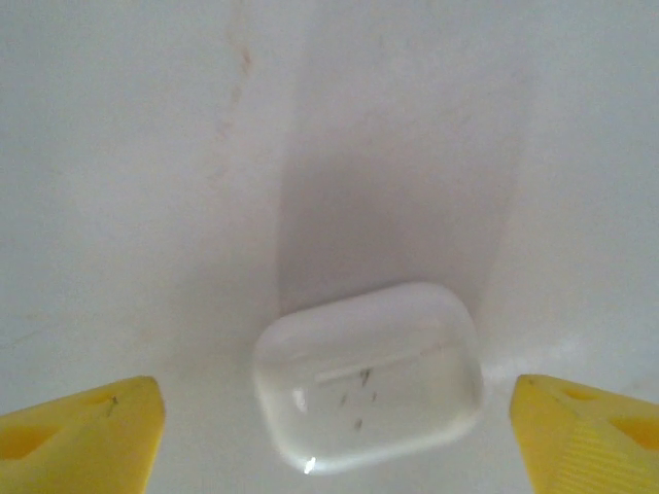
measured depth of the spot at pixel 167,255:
11.6 cm.
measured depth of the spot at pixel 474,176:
11.5 cm.
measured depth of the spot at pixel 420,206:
11.6 cm.
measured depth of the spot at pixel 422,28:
10.9 cm.
